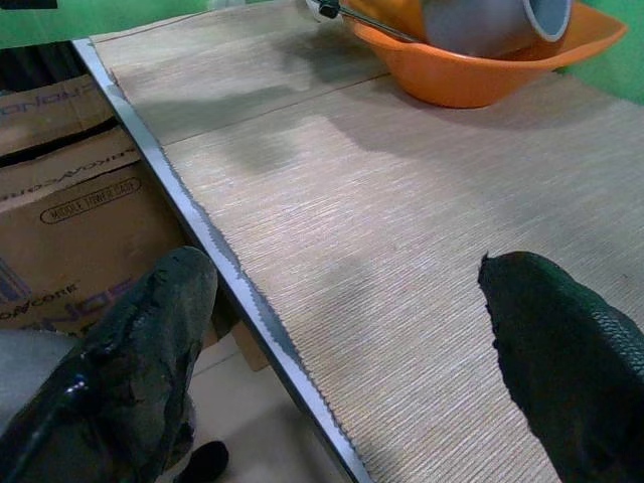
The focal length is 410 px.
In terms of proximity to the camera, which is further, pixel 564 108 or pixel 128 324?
pixel 564 108

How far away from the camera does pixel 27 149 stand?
1.919 ft

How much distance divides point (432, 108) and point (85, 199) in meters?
0.476

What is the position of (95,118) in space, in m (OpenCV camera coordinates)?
(-0.355, -0.186, 0.631)

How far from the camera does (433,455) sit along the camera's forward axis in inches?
5.23

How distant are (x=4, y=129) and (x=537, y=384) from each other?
2.571 feet

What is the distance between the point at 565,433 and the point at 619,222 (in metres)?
0.180

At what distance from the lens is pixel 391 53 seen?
26.9 centimetres

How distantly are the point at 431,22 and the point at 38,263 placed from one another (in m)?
0.579

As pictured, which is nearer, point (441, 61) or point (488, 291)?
point (488, 291)

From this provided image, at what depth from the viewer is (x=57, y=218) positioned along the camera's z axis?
54.3cm

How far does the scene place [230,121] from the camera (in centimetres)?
29.0

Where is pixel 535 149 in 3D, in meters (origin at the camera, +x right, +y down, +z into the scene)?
(0.134, -0.055, 0.254)

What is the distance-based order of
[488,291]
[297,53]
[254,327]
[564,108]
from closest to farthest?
1. [488,291]
2. [254,327]
3. [564,108]
4. [297,53]

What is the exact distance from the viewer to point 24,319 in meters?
0.604

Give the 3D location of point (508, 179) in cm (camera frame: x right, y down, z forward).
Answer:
(10.7, -3.3, 23.4)

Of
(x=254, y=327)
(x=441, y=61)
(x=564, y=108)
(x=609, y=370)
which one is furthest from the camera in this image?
(x=564, y=108)

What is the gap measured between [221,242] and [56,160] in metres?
0.504

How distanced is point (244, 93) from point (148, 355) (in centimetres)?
28.9

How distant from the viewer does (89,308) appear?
2.140 feet

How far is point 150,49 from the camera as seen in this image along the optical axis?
38.7cm

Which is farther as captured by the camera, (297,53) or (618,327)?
(297,53)

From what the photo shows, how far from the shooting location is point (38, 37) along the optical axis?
0.391m
